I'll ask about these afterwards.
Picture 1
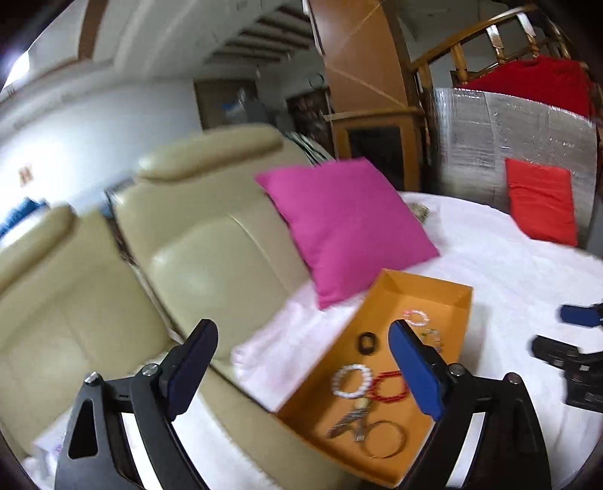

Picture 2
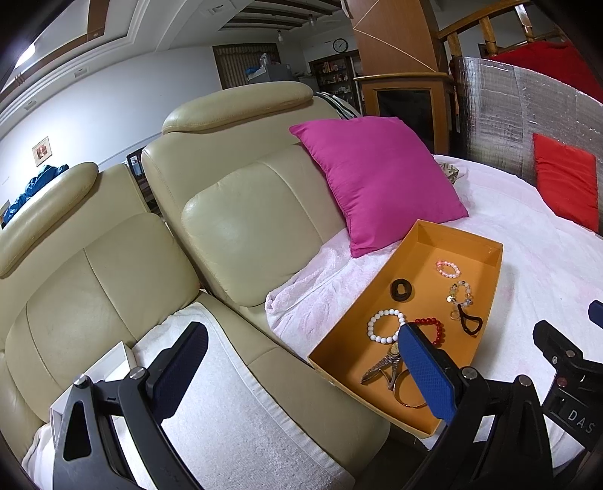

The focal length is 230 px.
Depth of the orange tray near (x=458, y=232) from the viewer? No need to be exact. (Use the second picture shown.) 15in
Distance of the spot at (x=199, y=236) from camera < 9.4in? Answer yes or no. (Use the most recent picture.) no
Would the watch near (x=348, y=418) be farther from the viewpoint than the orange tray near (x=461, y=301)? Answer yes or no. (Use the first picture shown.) no
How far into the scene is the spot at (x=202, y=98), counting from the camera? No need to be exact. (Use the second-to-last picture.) 125in
